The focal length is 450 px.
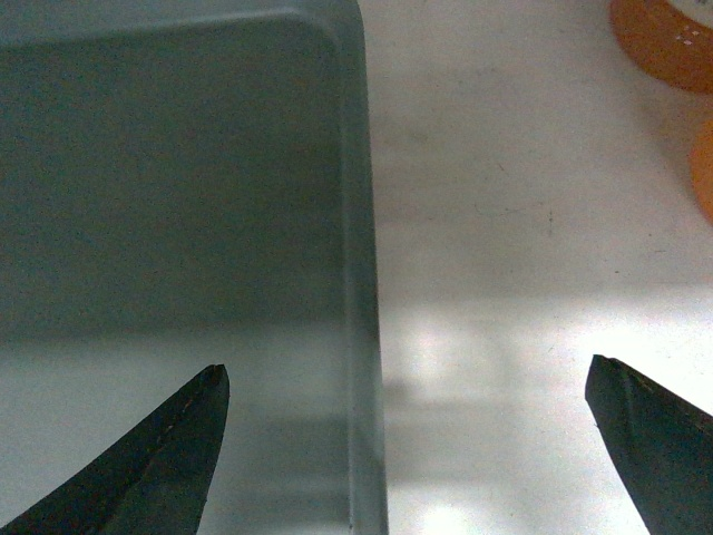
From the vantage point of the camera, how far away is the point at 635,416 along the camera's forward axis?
8.4 cm

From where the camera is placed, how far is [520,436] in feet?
0.41

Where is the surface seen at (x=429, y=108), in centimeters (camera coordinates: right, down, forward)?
(2.3, -6.0, 15.8)

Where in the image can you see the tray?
(168, 167)

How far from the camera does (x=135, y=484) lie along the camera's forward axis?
0.07 m

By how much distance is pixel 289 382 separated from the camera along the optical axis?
125 mm

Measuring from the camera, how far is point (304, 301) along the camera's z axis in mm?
133

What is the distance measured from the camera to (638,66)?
159mm

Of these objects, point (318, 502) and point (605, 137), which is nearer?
point (318, 502)

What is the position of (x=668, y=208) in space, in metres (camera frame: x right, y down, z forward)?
(0.099, -0.022, 0.144)

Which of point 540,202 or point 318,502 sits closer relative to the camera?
point 318,502

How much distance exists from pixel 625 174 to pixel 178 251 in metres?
0.15

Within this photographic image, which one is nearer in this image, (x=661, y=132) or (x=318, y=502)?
(x=318, y=502)

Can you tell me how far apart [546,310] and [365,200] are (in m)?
0.07

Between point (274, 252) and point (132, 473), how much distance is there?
0.08 meters

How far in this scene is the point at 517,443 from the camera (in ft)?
0.41

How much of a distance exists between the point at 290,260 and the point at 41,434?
0.09 m

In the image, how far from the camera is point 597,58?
16.1 centimetres
